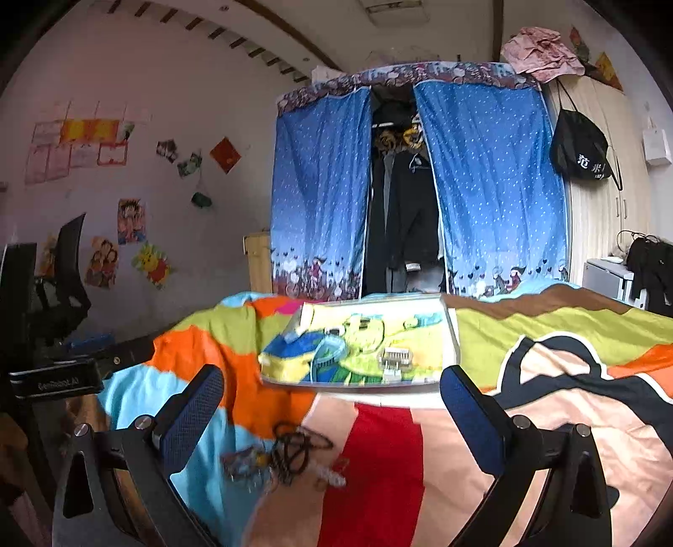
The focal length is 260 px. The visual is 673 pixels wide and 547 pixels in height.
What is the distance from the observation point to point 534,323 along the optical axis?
439 millimetres

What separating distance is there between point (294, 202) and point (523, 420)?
153.6 centimetres

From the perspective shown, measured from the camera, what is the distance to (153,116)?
58.29 inches

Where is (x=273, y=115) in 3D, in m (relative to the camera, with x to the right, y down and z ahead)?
(-0.801, -2.404, 2.837)

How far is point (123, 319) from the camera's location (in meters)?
1.573

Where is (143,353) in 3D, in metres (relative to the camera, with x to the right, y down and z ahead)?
(-0.139, 0.045, 0.149)

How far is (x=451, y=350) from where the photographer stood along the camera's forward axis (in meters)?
0.433

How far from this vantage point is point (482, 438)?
66 millimetres

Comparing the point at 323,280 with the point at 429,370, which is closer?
the point at 429,370

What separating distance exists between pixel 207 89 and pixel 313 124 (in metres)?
1.869

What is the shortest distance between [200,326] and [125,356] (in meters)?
0.576

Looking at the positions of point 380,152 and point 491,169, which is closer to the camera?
point 491,169

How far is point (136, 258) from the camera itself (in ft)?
5.441

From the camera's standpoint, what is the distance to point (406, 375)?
42.0cm

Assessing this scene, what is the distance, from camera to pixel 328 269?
143.0cm

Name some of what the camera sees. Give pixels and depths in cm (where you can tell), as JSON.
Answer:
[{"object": "bedspread", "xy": [547, 404]}, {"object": "small clip", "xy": [395, 358], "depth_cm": 42.7}]

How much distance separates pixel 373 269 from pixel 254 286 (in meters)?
1.023

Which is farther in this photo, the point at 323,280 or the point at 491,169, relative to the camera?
the point at 323,280
